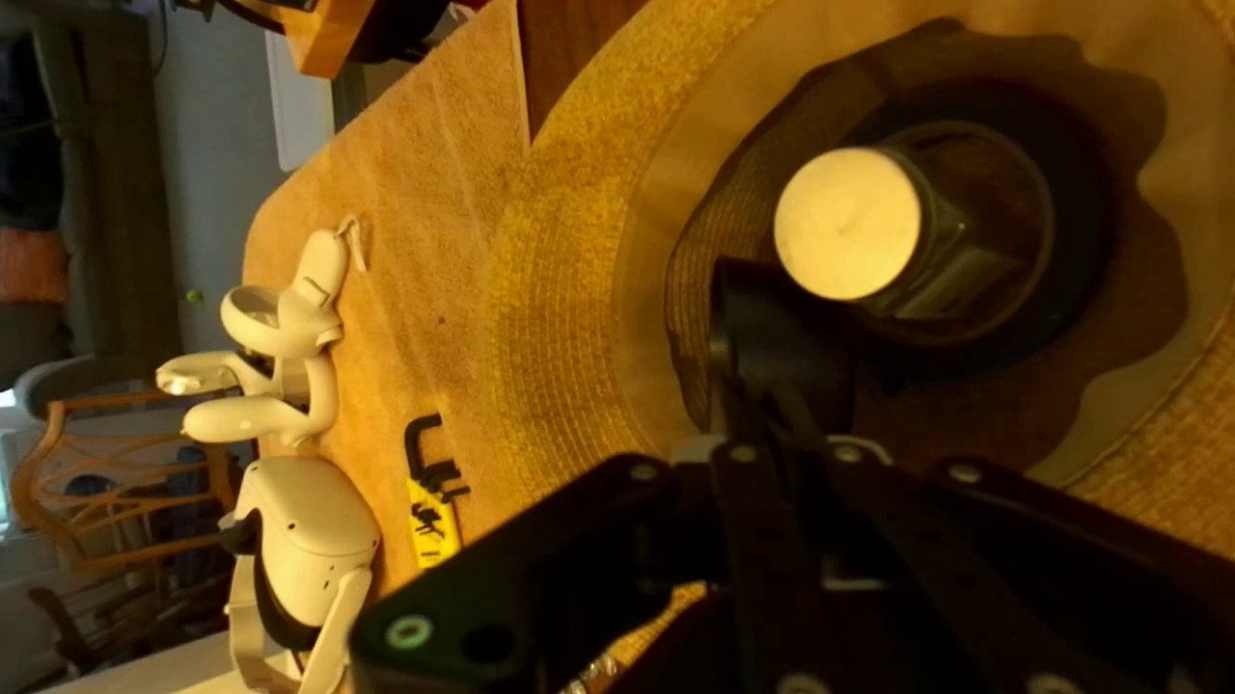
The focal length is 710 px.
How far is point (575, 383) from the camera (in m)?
0.285
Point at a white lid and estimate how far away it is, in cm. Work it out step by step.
Position in the image: (851, 205)
Opposite edges: (847, 148), (847, 300)
Apparent size = 300 - 148 = 152 px
Real size: about 4.2 cm
Depth = focal length * real size / apparent size = 710 * 4.2 / 152 = 19.6 cm
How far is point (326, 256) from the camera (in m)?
0.647
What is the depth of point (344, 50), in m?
0.549
